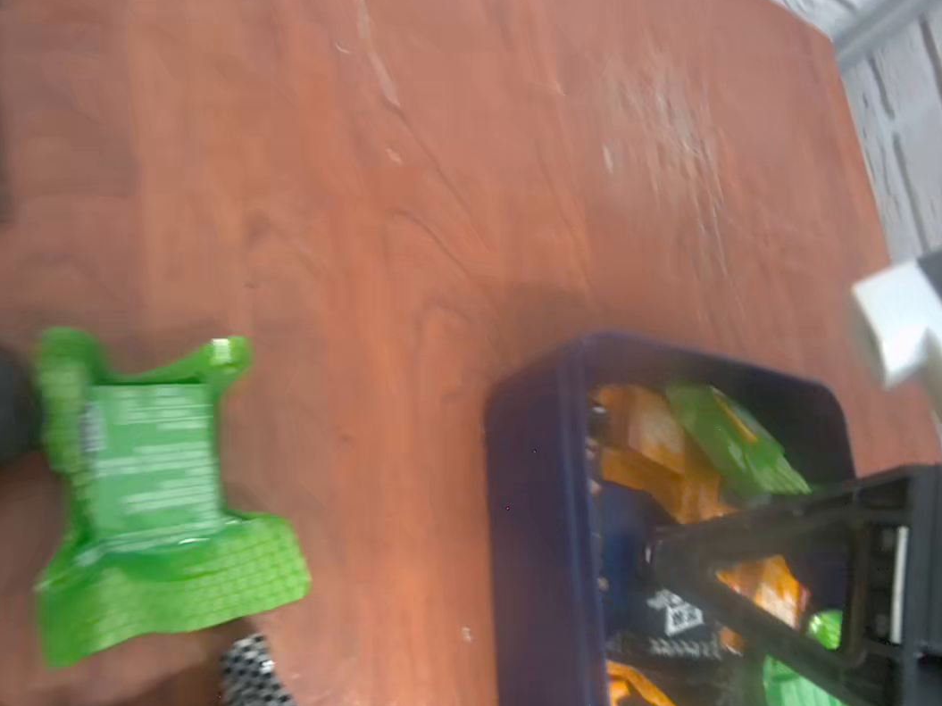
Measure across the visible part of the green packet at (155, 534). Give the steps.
Physical span ≈ 8.0 cm
Opposite edges: (113, 371), (181, 631)
Span in the image = sqrt((181 - 113)^2 + (631 - 371)^2) = 269 px
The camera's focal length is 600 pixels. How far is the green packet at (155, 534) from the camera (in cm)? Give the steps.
Distance from the camera = focal length * physical span / span in the image = 600 * 8.0 / 269 = 17.8 cm
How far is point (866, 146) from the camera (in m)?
0.655
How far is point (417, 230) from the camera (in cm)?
28.7
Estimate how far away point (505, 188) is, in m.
0.324
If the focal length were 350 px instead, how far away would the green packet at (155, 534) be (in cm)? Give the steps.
Distance from the camera = focal length * physical span / span in the image = 350 * 8.0 / 269 = 10.4 cm
